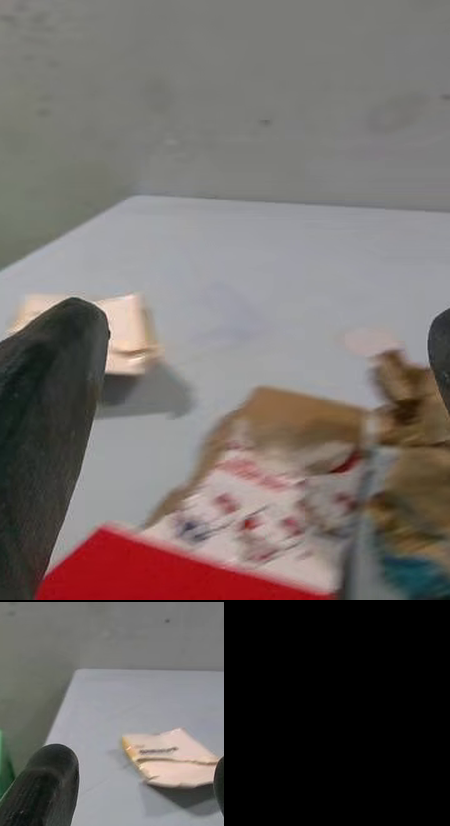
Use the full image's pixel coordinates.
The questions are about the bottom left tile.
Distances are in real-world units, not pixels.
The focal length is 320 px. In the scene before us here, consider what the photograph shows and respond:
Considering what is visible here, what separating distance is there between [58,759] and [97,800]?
0.781 ft

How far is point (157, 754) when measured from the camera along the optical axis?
1.254 ft

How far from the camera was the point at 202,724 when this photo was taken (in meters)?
0.488

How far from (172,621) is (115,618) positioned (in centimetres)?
15.2

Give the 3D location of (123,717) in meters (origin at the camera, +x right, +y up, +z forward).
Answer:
(0.019, -0.006, 0.513)

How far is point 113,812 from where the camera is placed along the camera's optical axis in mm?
297

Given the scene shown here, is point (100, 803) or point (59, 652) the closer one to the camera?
point (100, 803)

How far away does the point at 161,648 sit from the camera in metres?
0.869

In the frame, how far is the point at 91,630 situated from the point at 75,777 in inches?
30.96

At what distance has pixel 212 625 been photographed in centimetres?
85.6

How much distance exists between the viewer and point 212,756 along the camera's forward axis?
379mm

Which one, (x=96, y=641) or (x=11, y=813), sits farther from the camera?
(x=96, y=641)

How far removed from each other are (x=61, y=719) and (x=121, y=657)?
1.340ft

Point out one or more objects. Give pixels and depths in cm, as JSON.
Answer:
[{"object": "cream wrapper", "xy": [173, 757], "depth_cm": 38.3}]

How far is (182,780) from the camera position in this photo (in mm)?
326

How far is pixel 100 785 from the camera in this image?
1.105 ft

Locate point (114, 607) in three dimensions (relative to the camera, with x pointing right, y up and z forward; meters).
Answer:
(0.008, 0.272, 0.838)
